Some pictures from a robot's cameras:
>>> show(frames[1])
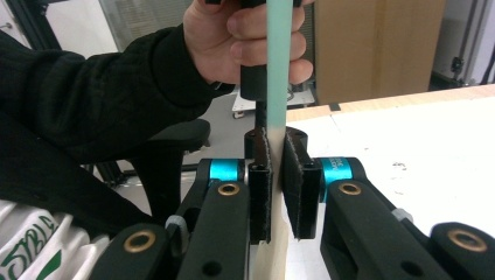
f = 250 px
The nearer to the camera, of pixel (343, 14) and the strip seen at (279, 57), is the strip seen at (279, 57).
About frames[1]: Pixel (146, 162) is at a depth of 43.5 centimeters.
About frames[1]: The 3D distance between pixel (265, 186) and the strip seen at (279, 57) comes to 4.3 centimeters.
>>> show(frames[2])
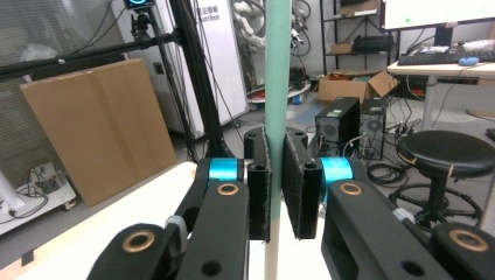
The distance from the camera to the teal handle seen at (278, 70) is 8.8 centimeters.
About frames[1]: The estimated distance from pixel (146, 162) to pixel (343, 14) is 159.2 centimeters.
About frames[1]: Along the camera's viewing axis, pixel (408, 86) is 173.9 centimeters out.
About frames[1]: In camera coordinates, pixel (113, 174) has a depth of 137.0 centimeters.
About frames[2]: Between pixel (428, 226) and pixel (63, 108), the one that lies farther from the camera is pixel (63, 108).
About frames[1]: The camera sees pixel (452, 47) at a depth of 180.2 centimeters.
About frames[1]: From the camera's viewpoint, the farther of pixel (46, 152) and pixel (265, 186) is pixel (46, 152).
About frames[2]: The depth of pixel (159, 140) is 204.9 centimeters.
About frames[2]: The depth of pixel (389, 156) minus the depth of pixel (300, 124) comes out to -74.9 centimeters.
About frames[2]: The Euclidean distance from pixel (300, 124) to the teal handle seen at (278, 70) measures 241.9 centimeters.
